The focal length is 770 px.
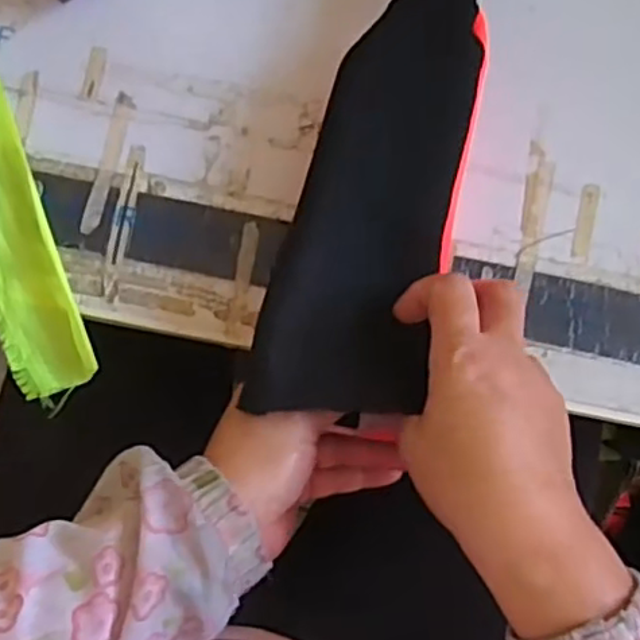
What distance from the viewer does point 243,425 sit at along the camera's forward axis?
0.36 meters

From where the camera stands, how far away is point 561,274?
441mm

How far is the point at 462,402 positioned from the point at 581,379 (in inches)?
4.96

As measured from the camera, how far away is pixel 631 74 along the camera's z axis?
46.1cm

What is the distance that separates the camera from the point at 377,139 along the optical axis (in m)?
0.40

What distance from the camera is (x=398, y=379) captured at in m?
0.41

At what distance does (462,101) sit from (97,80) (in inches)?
8.04

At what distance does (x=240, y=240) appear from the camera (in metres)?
0.43

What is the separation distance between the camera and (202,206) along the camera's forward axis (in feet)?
1.42

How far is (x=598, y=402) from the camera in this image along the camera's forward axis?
433 mm

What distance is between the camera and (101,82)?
1.448 feet

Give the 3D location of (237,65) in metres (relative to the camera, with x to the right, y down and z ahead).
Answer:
(-0.048, -0.144, 0.449)

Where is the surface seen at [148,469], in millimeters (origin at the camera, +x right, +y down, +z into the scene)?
(-76, 67, 334)

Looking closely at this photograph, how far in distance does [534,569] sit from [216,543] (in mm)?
133

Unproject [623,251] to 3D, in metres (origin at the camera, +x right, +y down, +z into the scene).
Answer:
(0.169, -0.037, 0.445)
